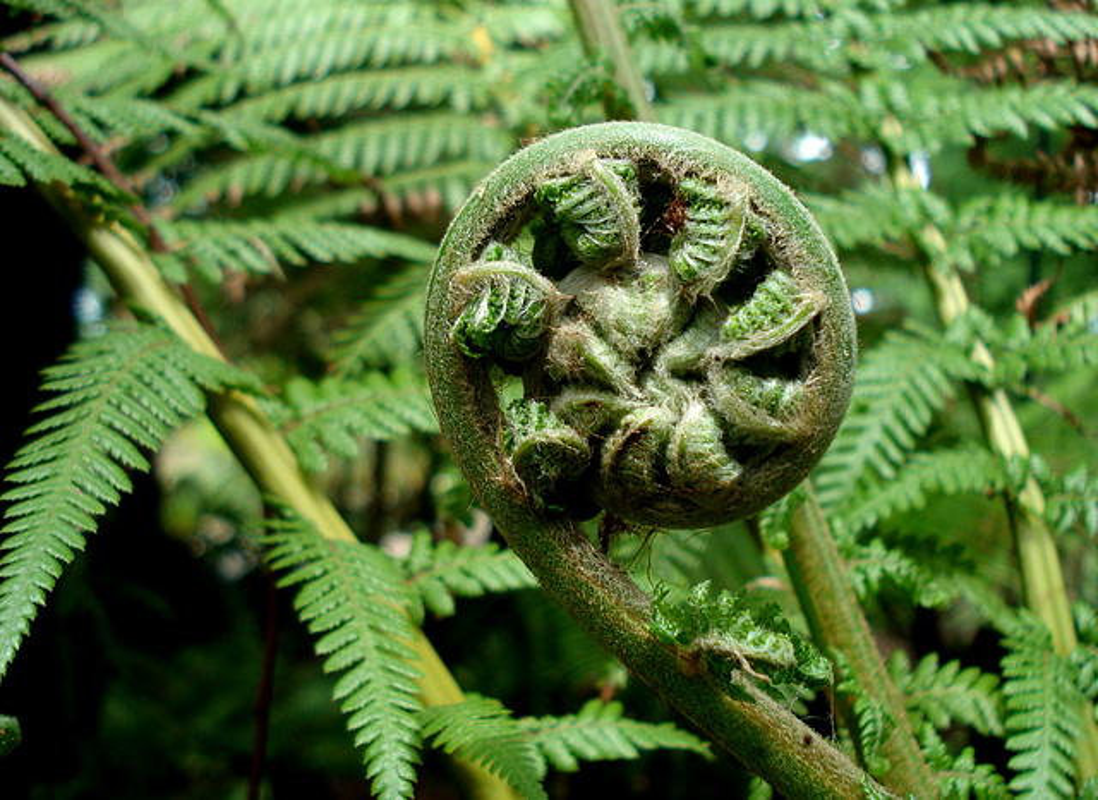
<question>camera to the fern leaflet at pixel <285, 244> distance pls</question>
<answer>32.7 cm</answer>
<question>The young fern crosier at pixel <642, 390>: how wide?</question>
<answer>7.3 cm</answer>
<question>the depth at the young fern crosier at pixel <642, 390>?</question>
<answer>21.6 cm</answer>
